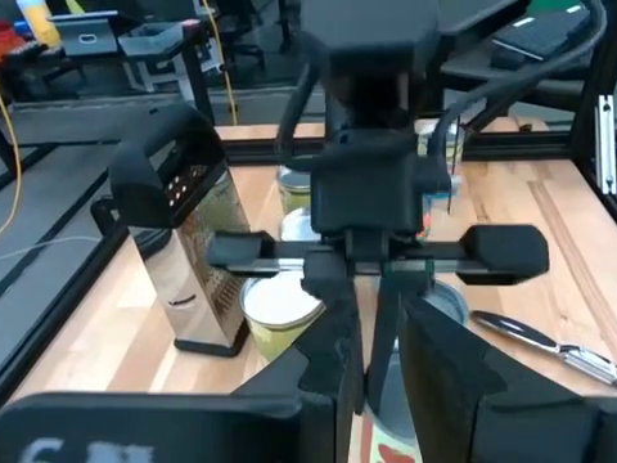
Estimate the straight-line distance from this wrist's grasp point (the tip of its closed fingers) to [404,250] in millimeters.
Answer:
120

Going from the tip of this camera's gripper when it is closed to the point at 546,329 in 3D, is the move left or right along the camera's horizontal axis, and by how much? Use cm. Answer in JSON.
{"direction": "right", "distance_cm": 24.1}

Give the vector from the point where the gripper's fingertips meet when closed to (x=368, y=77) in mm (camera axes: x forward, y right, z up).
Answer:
(81, 10, 90)

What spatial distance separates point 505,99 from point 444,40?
32.2 centimetres

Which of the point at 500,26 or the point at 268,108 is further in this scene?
the point at 268,108

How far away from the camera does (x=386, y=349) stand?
0.728 ft

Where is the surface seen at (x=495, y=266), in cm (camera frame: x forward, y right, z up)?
(20.6, 9.5, -1.8)

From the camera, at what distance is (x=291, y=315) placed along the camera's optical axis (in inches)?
12.20

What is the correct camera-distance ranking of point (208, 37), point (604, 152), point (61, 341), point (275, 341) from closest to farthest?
point (275, 341) < point (61, 341) < point (604, 152) < point (208, 37)

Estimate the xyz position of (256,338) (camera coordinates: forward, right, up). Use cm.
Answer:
(33.2, -4.1, -8.5)

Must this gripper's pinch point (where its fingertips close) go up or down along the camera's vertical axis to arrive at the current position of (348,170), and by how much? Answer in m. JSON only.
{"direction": "up", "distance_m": 0.048}

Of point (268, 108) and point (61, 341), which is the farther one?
point (268, 108)

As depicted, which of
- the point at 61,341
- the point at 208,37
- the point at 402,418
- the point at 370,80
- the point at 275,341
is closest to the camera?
the point at 370,80

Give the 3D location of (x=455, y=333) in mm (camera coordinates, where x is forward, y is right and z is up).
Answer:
(78, 28, -20)

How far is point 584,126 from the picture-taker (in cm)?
64.9

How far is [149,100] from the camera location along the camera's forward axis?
11.151 ft

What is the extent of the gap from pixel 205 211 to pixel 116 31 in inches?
71.09

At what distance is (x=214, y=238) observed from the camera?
240 mm

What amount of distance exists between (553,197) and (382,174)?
0.547 m

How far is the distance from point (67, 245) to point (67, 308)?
181.2cm

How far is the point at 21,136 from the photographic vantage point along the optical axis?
322.4 cm

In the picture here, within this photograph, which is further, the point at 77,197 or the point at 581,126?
the point at 77,197

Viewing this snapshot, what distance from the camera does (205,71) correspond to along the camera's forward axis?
2.521 m

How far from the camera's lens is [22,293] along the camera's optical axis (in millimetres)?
1870

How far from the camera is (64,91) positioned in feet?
11.979

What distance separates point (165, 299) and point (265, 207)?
28.1 centimetres

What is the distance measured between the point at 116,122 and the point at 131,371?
3.237 meters
